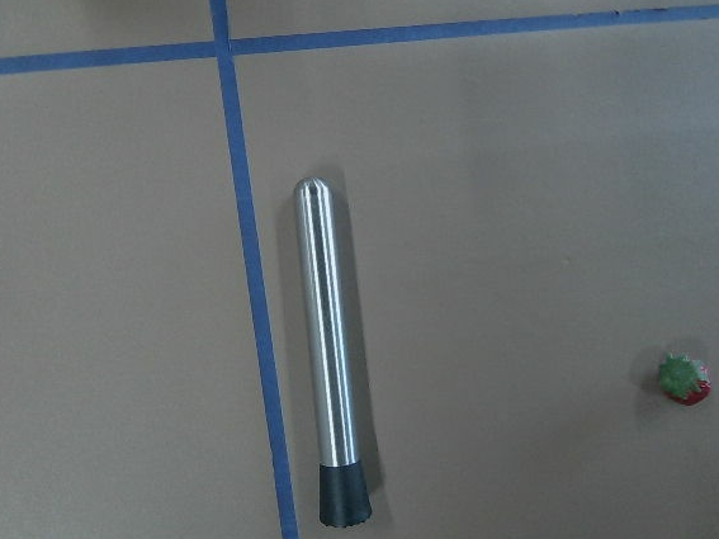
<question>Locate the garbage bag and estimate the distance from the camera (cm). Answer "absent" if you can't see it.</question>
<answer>absent</answer>
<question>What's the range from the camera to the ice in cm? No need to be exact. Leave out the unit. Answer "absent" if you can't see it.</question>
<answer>absent</answer>
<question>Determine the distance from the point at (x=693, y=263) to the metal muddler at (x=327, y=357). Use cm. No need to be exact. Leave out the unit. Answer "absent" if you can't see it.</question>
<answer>26</answer>
